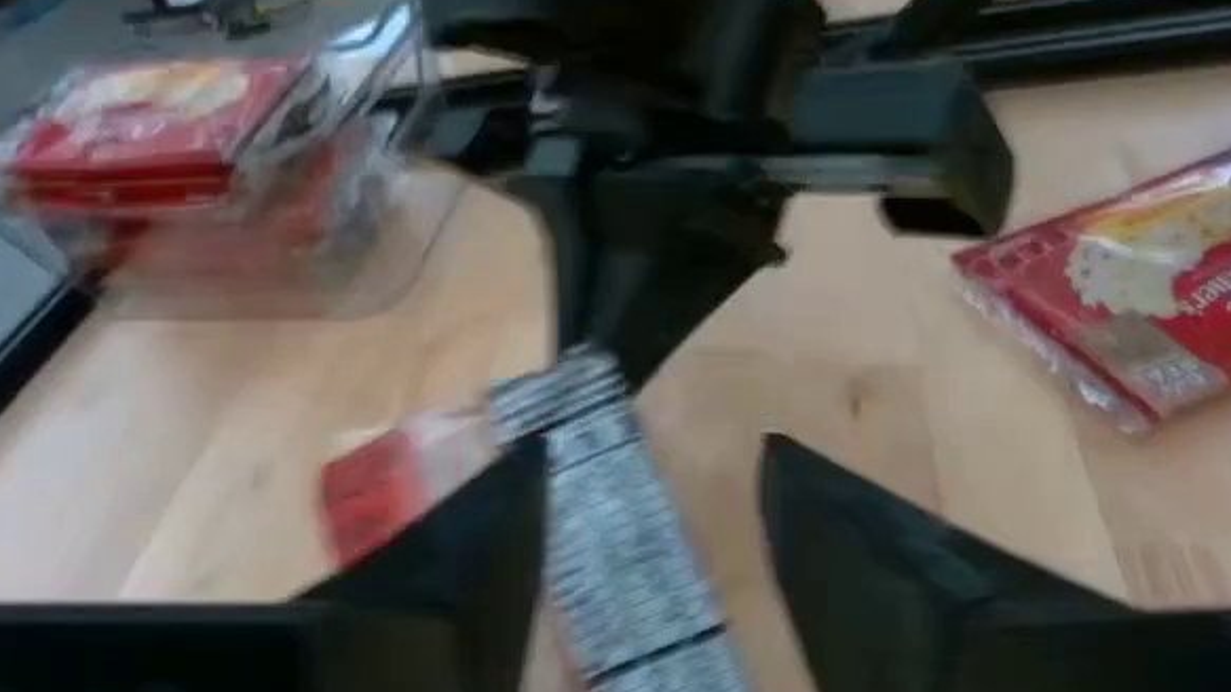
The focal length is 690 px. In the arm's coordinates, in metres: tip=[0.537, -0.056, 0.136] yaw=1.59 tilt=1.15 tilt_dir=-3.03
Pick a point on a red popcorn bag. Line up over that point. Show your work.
Red popcorn bag: pixel (1124, 285)
Going straight down, the gripper lands at: (703, 652)
Gap right in the image ≈ 0.172 m
Gap up in the image ≈ 0.139 m
Image right, in the arm's axes = (cos(yaw), sin(yaw)) = (cos(1.59), sin(1.59)) = (-0.019, 1.000)
Image up, in the arm's axes = (-sin(yaw), cos(yaw)) = (-1.000, -0.019)
Move = gap right × image right + gap up × image up = 0.172 × (-0.019, 1.000) + 0.139 × (-1.000, -0.019) = (-0.142, 0.169) m
Target = tip + move = (0.537, -0.056) + (-0.142, 0.169) = (0.395, 0.113) m
Length of the move = √((-0.142)² + 0.169²) = 0.221 m
Lined up to begin with (within 0.02 m)? 0.221 ≥ 0.02, so no
